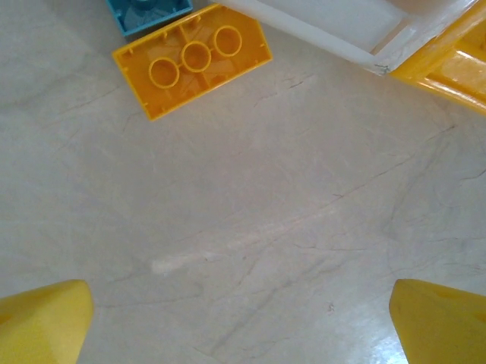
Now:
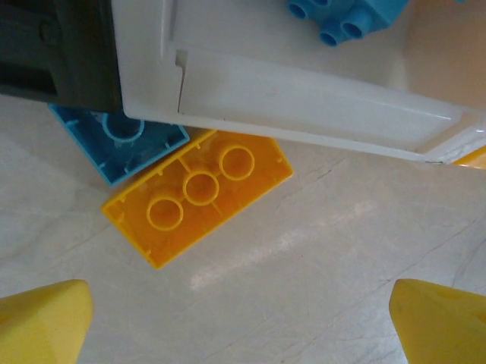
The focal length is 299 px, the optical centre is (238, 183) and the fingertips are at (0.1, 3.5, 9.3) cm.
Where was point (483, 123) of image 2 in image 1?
[415, 23]
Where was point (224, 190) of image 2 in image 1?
[214, 63]
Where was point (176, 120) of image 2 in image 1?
out of view
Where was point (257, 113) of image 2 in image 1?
out of view
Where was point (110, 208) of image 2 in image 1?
[119, 55]
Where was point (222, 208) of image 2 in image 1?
[211, 78]
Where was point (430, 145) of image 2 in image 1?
[380, 47]
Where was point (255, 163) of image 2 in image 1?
[242, 44]
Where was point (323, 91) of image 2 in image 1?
out of view
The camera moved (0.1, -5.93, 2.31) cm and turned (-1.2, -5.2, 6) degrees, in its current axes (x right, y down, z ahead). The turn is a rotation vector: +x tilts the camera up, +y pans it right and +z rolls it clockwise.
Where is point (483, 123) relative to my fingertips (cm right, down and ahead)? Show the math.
In image 1: (415, 23)
Lens distortion: small
Corrected for the turn = (415, 23) rotated by (1.2, 5.2, -6) degrees = (437, -15)
Disparity in y = -15 - 123 = -138 px
Pixels from centre = -15 - 183 = -198 px
Depth = (focal length * move down - pixels from centre * move ahead) / disparity = (299 * (-5.93) - (-198) * 2.31) / (-138) = (-1773.07 - (-457.38)) / (-138) = -1315.69 / (-138) = 9.5 cm
Right of the camera = (x - centre x) * depth / focal length = (483 - 238) * 9.5 / 299 = 7.8 cm
Down from the camera = (y - centre y) * depth / focal length = (123 - 183) * 9.5 / 299 = -1.9 cm
Offset = (right, down, depth) - fingertips = (7.8, -1.9, 9.5) - (0.1, 3.5, 9.3) = (7.7, -5.4, 0.2) cm
Would the fingertips close on that exact spot? no
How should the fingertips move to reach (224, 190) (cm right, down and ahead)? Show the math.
In image 1: (214, 63)
Lens distortion: small
Corrected for the turn = (214, 63) rotated by (1.2, 5.2, -6) degrees = (228, 58)
Disparity in y = 58 - 190 = -132 px
Pixels from centre = 58 - 183 = -125 px
Depth = (focal length * move down - pixels from centre * move ahead) / disparity = (299 * (-5.93) - (-125) * 2.31) / (-132) = (-1773.07 - (-288.75)) / (-132) = -1484.32 / (-132) = 11.2 cm
Right of the camera = (x - centre x) * depth / focal length = (224 - 238) * 11.2 / 299 = -0.5 cm
Down from the camera = (y - centre y) * depth / focal length = (190 - 183) * 11.2 / 299 = 0.3 cm
Offset = (right, down, depth) - fingertips = (-0.5, 0.3, 11.2) - (0.1, 3.5, 9.3) = (-0.6, -3.2, 1.9) cm
Would the fingertips close on that exact spot? no
